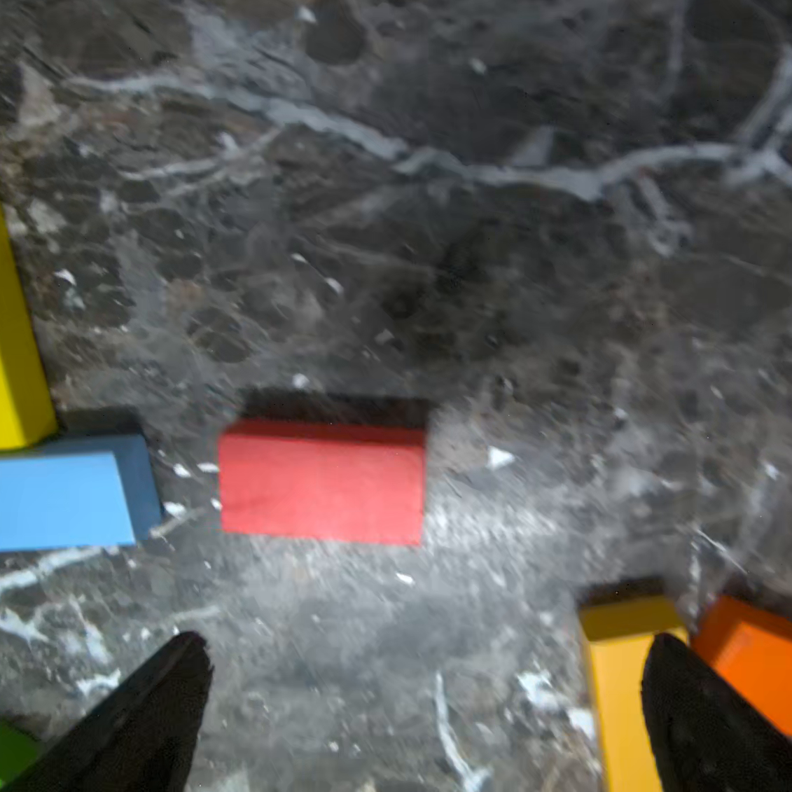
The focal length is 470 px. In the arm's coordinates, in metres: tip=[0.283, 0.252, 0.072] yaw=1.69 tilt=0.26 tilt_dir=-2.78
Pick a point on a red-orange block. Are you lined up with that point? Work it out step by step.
Red-orange block: at (323, 481)
Going straight down, the gripper lands at: (436, 510)
Error right in the picture ~ -0.031 m
Error up in the picture ~ 0.016 m
Picture right, in the arm's axes = (cos(yaw), sin(yaw)) = (cos(1.69), sin(1.69)) = (-0.119, 0.993)
Picture up, in the arm's axes = (-sin(yaw), cos(yaw)) = (-0.993, -0.119)
Move = error right * picture right + error up * picture up = -0.031 * (-0.119, 0.993) + 0.016 * (-0.993, -0.119) = (-0.012, -0.033) m
New position = tip + move = (0.283, 0.252) + (-0.012, -0.033) = (0.271, 0.219) m
Distance to move = sqrt((-0.012)**2 + (-0.033)**2) = 0.035 m
Lined up (within 0.02 m)? 0.035 >= 0.02, so no
